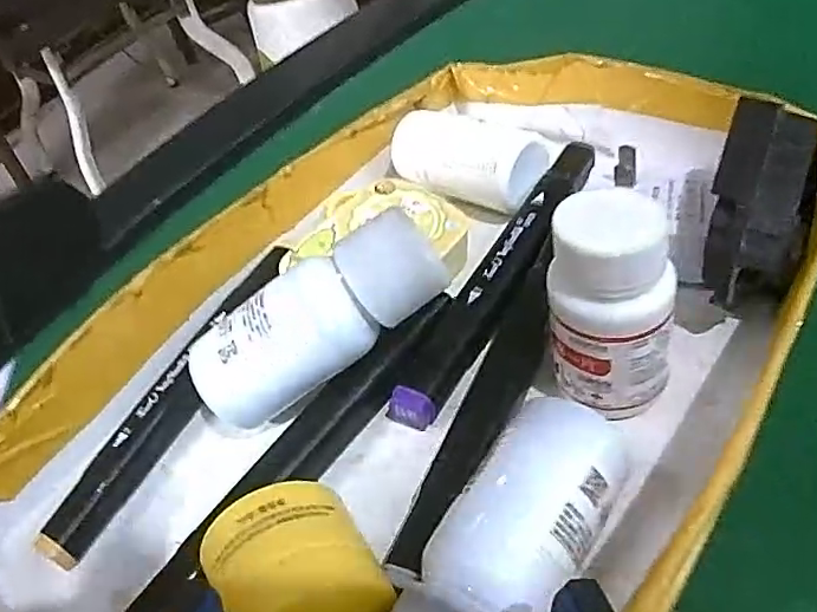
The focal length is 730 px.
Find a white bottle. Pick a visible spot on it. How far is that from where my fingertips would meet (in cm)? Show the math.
Where the fingertips would meet: pixel (395, 600), depth ≈ 12.9 cm
White bottle: pixel (323, 312), depth ≈ 20.5 cm
Ahead = object depth - fingertip depth = 20.5 - 12.9 = 7.6 cm
Right of the fingertips ≈ -2.0 cm
Down from the fingertips ≈ -6.1 cm
Total distance = sqrt(ahead^2 + right^2 + down^2) = sqrt(7.6^2 + (-2.0)^2 + (-6.1)^2) = 9.9 cm
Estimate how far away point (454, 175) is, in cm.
27.3
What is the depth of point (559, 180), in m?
0.265
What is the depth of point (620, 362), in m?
0.188
